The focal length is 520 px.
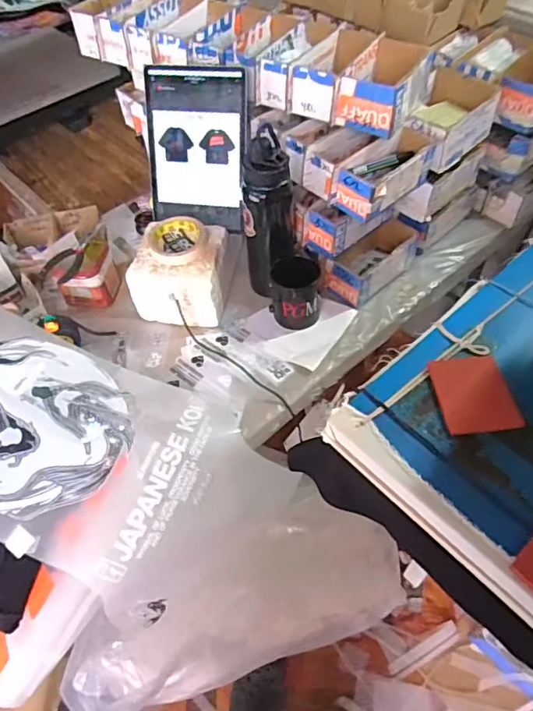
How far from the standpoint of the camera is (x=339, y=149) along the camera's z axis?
32.82 inches

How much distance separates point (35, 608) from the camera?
23.37 inches

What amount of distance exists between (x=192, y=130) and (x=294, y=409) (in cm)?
47.3

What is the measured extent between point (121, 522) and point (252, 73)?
67.3cm

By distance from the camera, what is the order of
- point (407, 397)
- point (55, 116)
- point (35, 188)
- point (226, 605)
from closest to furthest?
1. point (407, 397)
2. point (226, 605)
3. point (35, 188)
4. point (55, 116)

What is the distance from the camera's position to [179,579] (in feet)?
2.49

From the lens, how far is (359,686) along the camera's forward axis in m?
1.18

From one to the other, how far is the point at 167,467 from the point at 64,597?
19.1 cm

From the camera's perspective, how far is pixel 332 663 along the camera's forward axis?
1.21m

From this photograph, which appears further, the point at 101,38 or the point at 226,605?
the point at 101,38

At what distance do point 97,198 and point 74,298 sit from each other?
0.33 m

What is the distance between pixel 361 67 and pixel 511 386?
22.17 inches

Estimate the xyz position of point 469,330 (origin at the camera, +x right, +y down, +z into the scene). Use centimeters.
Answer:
(24.4, -2.9, 62.5)

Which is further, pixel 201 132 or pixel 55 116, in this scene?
pixel 55 116

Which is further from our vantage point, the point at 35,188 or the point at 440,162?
the point at 35,188

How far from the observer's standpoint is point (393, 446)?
21.30 inches

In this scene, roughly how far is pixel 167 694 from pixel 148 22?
1.11m

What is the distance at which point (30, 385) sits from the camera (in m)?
0.73

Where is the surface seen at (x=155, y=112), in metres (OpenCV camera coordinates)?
(-0.177, -0.386, 0.829)

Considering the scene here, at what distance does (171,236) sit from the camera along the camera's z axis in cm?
86.1

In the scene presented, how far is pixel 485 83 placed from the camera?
2.871ft

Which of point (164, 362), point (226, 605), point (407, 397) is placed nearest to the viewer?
point (407, 397)

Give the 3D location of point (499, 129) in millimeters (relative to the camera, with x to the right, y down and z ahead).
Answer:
(433, -420, 969)
